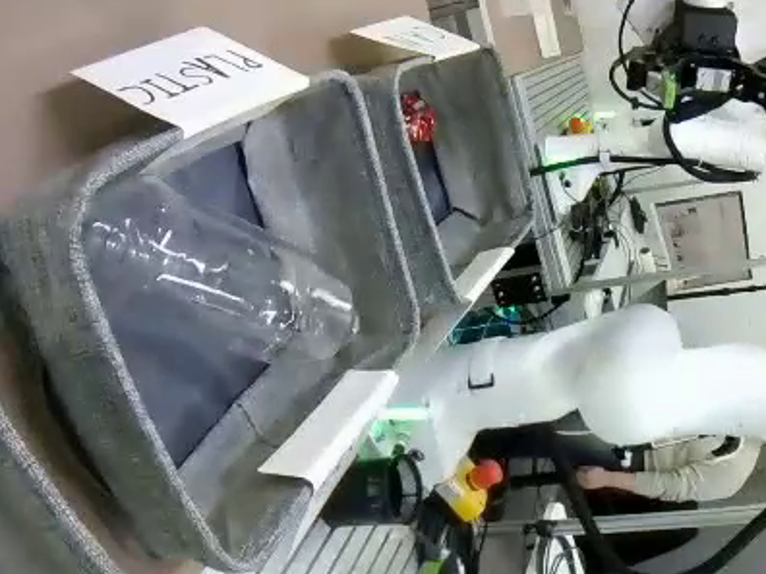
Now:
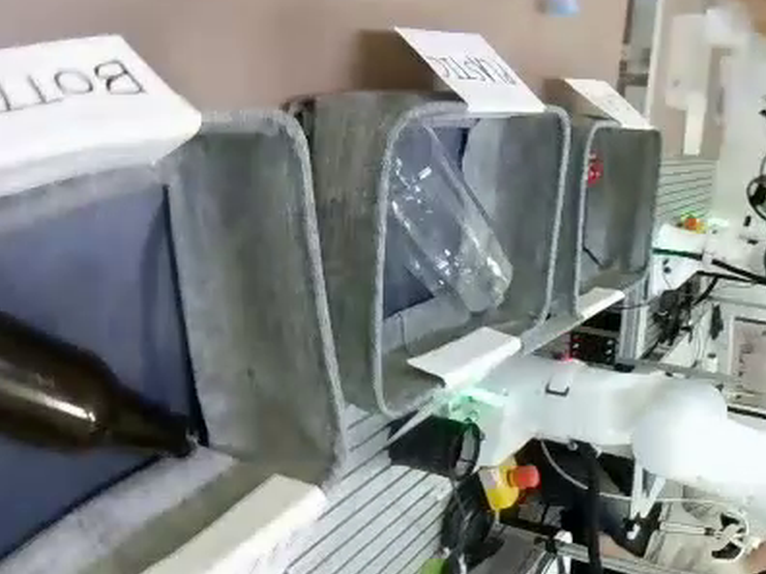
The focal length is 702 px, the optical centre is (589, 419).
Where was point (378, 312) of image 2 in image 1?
[166, 458]
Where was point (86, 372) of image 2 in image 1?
out of view
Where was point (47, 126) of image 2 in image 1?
out of view
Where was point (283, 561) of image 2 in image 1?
out of view
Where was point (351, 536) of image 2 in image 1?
out of view
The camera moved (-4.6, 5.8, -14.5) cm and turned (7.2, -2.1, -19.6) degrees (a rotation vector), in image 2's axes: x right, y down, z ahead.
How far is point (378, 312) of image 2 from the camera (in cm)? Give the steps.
In image 1: (166, 458)
Lens distortion: too large to triangulate
Estimated depth: about 41.9 cm
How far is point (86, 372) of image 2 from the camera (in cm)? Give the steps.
In image 1: out of view, so can't triangulate
Estimated depth: about 30.3 cm
